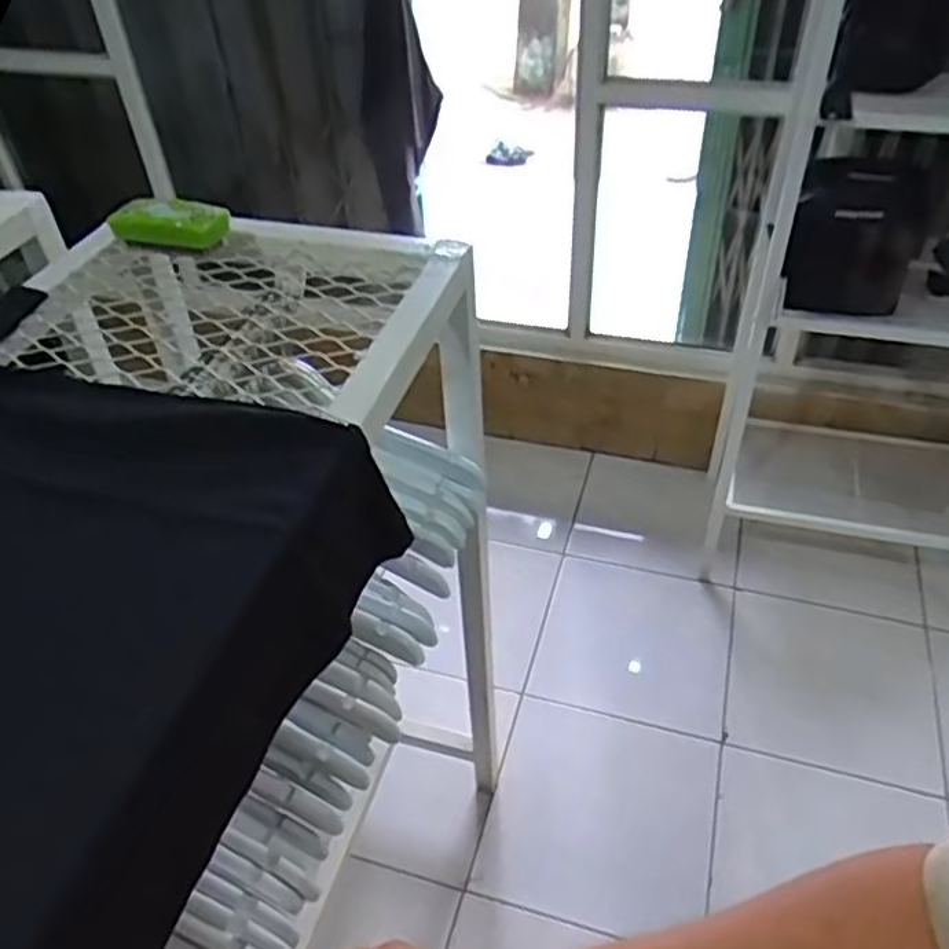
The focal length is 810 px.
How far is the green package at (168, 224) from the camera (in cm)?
76.8
